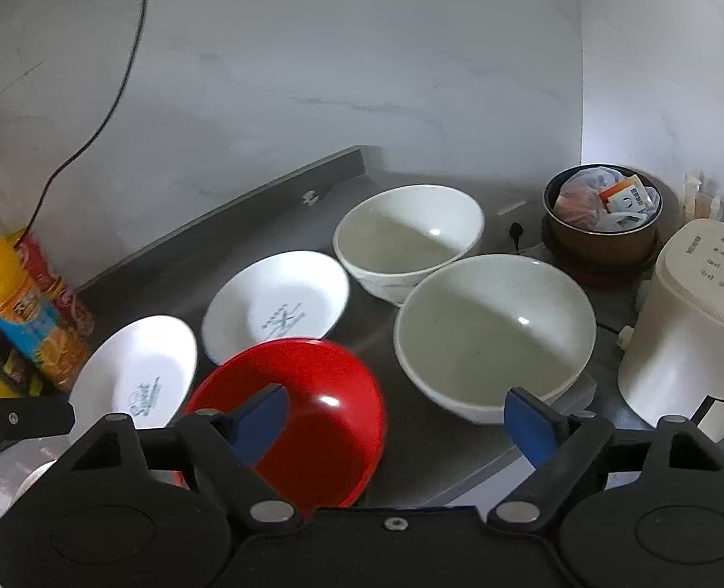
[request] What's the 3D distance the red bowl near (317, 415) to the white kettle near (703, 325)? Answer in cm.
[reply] Approximately 41 centimeters.
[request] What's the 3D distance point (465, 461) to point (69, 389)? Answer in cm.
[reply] Approximately 53 centimeters.
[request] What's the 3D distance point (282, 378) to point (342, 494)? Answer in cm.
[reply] Approximately 11 centimeters.
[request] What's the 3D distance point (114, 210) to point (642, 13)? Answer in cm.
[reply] Approximately 99 centimeters.
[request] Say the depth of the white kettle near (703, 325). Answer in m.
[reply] About 0.34 meters from the camera.
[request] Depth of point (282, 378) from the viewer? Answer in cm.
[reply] Around 35 centimeters.
